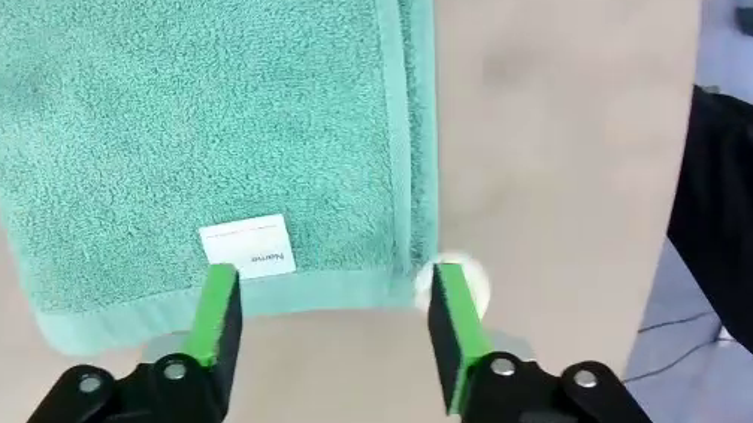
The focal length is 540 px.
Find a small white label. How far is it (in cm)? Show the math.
Pixel: (244, 245)
Edge pixels: (208, 257), (289, 242)
Size in the image = sqrt((289 - 208)^2 + (257 - 242)^2) = 82 px
True size: about 3.5 cm
Distance = focal length * true size / size in the image = 540 * 3.5 / 82 = 23.0 cm
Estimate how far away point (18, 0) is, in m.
0.184
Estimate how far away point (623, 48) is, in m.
0.202
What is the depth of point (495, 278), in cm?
23.2
